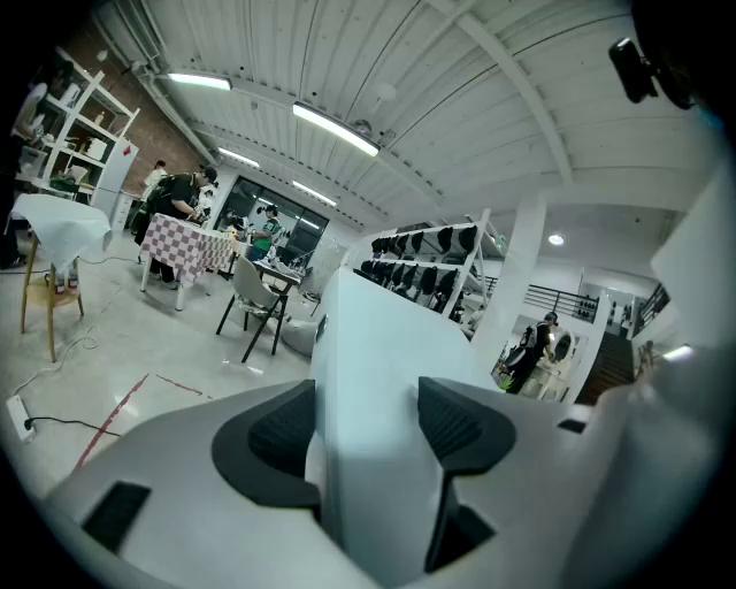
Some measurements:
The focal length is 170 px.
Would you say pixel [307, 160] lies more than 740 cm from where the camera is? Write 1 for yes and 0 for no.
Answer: 0
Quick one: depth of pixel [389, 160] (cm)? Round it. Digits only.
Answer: 219
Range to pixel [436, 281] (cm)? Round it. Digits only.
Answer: 153
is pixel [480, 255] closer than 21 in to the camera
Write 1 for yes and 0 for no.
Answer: 0
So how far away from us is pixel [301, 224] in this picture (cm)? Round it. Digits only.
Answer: 490
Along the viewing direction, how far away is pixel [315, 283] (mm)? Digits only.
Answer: 5293
